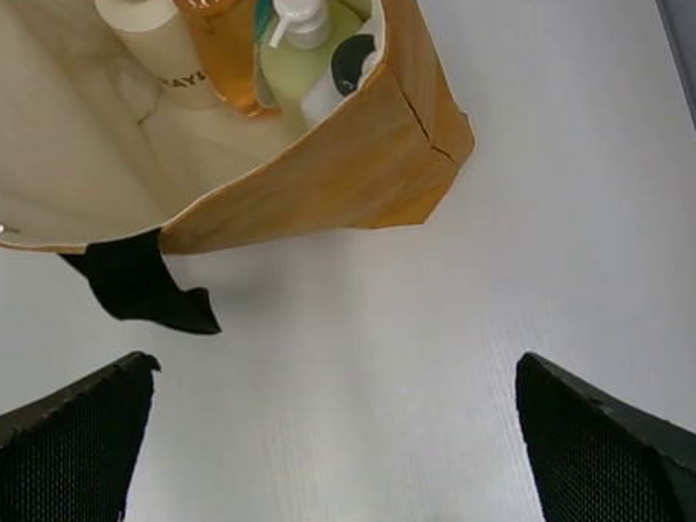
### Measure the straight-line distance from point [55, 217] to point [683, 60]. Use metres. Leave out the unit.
0.492

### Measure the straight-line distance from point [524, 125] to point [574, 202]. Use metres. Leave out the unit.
0.076

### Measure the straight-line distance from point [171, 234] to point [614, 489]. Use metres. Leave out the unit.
0.182

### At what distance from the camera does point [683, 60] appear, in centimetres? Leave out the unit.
49.7

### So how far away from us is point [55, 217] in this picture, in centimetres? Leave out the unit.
33.6

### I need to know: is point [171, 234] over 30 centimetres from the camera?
No.

